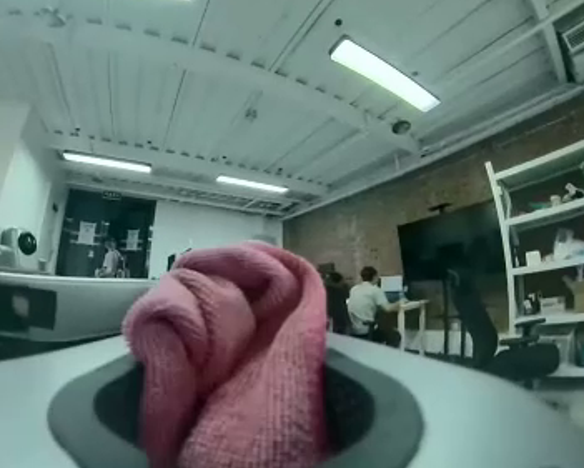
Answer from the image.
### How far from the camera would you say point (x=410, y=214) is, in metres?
3.785 m

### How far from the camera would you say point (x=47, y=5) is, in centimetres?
91.7 cm

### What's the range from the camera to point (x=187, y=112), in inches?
106.5 in

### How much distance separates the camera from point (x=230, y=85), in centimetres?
236.1 cm

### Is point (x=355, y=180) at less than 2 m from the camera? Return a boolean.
False

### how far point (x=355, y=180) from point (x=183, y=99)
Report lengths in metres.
3.402 m

